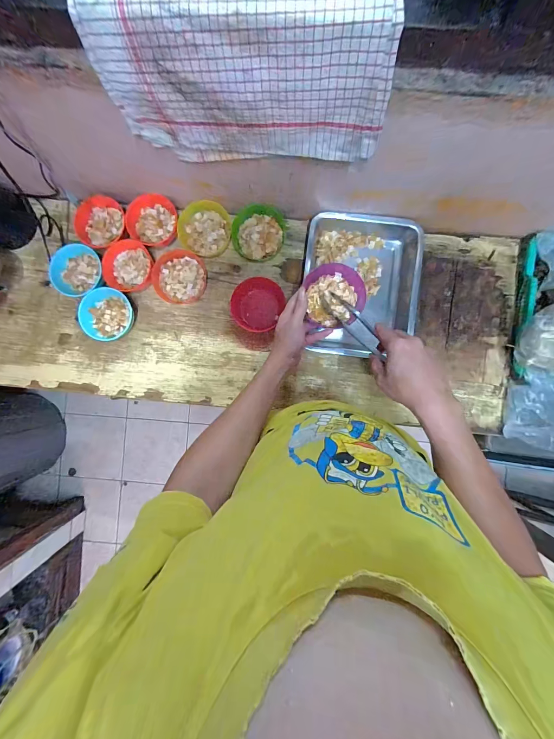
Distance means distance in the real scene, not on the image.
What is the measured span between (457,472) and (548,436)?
1.688 feet

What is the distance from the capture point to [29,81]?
1.354 ft

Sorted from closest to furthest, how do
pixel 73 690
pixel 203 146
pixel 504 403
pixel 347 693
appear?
1. pixel 347 693
2. pixel 73 690
3. pixel 203 146
4. pixel 504 403

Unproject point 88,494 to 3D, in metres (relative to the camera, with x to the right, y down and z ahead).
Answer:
(-0.897, 0.593, 1.447)

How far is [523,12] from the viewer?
32.9cm

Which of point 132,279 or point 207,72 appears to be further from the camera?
point 132,279

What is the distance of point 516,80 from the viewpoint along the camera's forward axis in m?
0.363

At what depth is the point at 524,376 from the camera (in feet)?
2.084

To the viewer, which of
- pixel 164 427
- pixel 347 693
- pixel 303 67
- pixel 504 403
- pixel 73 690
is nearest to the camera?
pixel 347 693

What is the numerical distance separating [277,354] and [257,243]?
0.309 metres

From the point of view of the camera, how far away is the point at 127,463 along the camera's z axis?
4.800 feet

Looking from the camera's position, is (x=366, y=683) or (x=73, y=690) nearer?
(x=366, y=683)

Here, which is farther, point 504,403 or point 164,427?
point 164,427

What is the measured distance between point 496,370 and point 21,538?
5.365 feet

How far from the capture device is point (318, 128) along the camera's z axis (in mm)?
432

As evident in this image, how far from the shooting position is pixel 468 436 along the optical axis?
14.48 inches

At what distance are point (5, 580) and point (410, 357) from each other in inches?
60.29

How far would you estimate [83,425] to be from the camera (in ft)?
4.732

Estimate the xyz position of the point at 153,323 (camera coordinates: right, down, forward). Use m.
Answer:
(-0.286, -0.106, 0.702)

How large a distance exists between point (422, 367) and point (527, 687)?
0.294 meters

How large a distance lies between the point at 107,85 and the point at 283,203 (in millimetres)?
330

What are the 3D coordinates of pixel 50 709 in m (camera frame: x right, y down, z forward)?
(-0.123, 0.184, 0.165)

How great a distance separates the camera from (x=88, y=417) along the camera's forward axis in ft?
4.724
